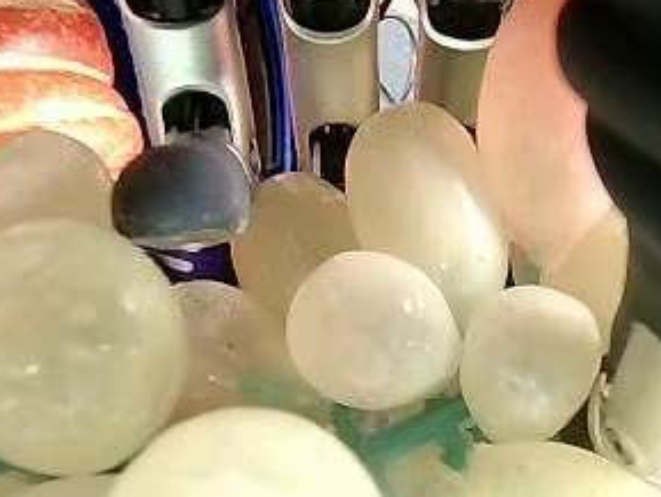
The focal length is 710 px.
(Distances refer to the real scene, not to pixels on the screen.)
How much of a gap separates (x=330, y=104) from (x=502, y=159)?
4.8cm

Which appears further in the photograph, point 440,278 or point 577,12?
point 440,278

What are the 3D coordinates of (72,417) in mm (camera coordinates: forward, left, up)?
(87, 30, -20)

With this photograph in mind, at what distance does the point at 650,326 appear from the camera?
0.075 meters

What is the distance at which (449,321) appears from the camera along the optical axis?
97 millimetres

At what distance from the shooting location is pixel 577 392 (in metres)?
0.090

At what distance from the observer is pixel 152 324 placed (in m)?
0.090

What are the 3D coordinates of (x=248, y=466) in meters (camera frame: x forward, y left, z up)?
(0.080, 0.009, -0.025)

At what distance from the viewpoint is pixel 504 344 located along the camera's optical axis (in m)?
0.093

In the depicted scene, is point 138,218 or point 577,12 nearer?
point 577,12

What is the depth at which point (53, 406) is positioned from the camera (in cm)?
8.6

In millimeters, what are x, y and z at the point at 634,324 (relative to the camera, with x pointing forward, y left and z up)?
(78, -34, -9)

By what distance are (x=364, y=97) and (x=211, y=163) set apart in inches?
1.79

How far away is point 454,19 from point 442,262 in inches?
1.91

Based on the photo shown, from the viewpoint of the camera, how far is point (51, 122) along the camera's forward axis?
1.311ft

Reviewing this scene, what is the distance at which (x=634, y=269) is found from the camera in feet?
0.244

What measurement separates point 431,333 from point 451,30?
0.061m

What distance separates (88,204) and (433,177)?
52 millimetres

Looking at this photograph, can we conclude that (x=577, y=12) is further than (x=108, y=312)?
No

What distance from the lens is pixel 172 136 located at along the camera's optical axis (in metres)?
0.119
